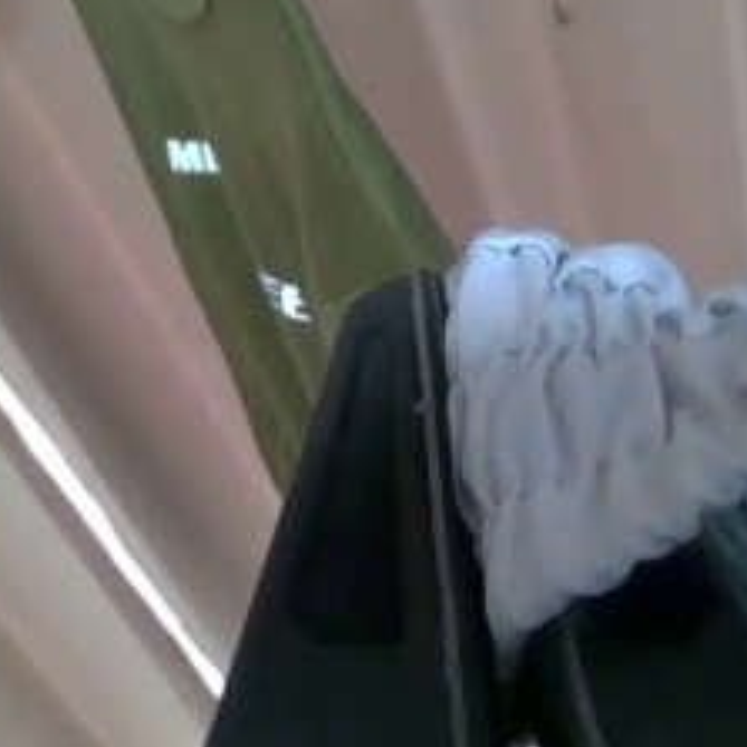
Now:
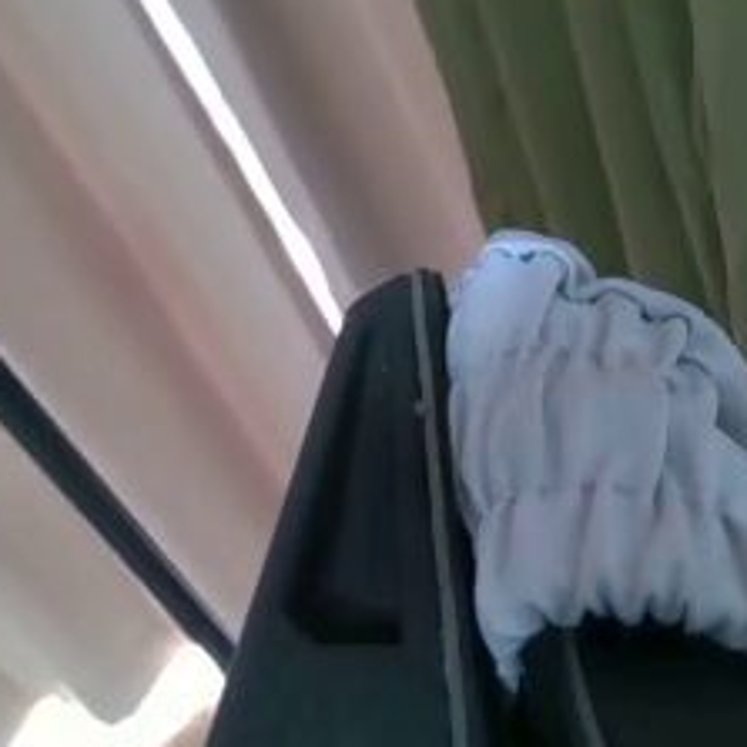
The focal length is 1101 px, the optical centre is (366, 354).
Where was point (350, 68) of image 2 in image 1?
[125, 340]
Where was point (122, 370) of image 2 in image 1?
out of view
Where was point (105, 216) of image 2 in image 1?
out of view
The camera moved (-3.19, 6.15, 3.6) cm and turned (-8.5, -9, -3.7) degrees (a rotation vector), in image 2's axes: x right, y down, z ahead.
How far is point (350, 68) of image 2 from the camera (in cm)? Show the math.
Match in image 1: (125, 340)
Lens distortion: small
Corrected for the turn = (125, 340) rotated by (8.5, 9, 3.7) degrees = (306, 167)
Shift in y = 167 - 68 = 99 px
Pixels from centre = 167 - 354 = -187 px
Depth = (focal length × move down - pixels from centre × move ahead) / shift = (1101 × 6.15 - (-187) × 3.6) / 99 = (6771.15 - (-673.2)) / 99 = 7444.35 / 99 = 75.2 cm
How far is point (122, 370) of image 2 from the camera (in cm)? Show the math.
Match in image 1: out of view, so can't triangulate
Depth by eye ≈ 88.5 cm
